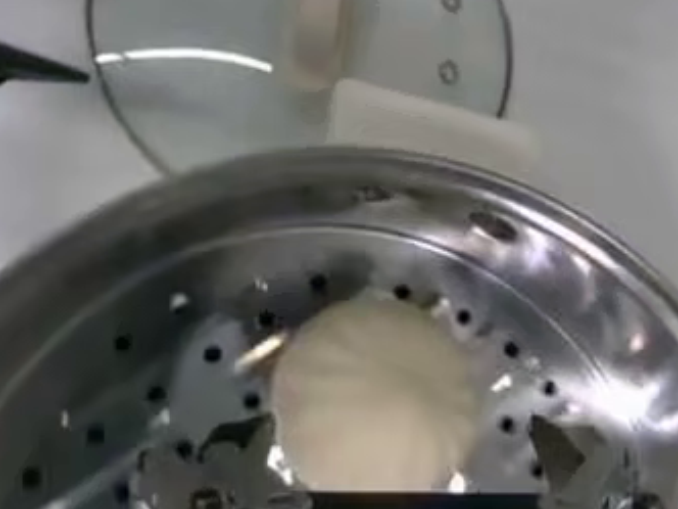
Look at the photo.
Question: Could you figure out which of the spot at pixel column 223, row 381 and the spot at pixel column 133, row 197 is farther away?
Answer: the spot at pixel column 223, row 381

Question: I'd like the distance from the camera to the spot at pixel column 325, row 413.
Answer: about 21.7 cm

Question: Which of the spot at pixel column 574, row 27 or the spot at pixel column 280, row 213 is the shorter distance from the camera?
Answer: the spot at pixel column 280, row 213

Question: At what distance from the camera does the spot at pixel column 650, row 401 appear?
Answer: about 23.7 cm

Question: Tell me how far into the scene the spot at pixel column 317, row 217 sits, measured from the camera.
Answer: about 22.5 cm

Question: Give me the direct distance from the spot at pixel column 574, row 27 to the spot at pixel column 223, row 381.
Answer: about 38.3 cm

